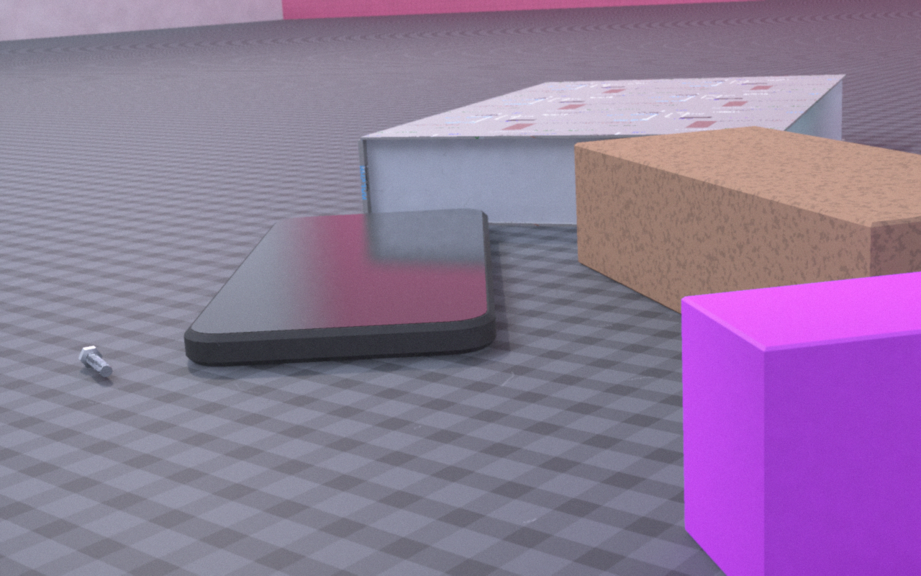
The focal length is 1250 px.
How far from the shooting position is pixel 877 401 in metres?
0.165

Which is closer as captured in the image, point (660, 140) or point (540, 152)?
point (660, 140)

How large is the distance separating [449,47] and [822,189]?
155.8 cm

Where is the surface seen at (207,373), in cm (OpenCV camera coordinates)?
(-6.0, 2.0, 29.6)

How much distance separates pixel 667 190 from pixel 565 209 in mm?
128

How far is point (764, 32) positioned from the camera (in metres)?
1.710

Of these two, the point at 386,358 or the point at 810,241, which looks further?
the point at 386,358

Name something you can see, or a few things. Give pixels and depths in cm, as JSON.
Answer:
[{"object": "phone", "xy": [354, 291], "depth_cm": 33.3}]

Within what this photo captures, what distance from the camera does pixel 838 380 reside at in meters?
0.164

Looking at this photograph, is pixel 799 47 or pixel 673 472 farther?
pixel 799 47

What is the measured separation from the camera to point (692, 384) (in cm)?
18.8

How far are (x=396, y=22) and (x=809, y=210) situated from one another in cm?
315.3

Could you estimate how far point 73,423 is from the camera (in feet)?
0.872

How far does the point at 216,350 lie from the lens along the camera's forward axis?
11.74 inches

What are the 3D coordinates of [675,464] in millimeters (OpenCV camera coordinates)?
(39, 32, 225)

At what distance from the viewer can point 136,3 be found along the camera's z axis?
165.91 inches

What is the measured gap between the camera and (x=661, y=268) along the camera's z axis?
0.329 metres

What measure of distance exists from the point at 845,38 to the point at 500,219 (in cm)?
113.6
